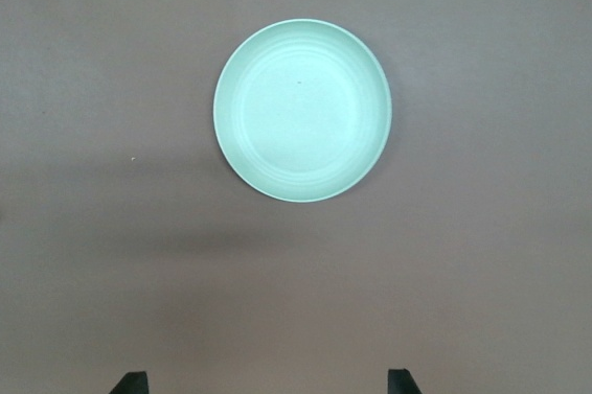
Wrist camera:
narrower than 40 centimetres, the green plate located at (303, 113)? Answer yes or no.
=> yes
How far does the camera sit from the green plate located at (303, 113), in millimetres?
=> Roughly 533 millimetres.
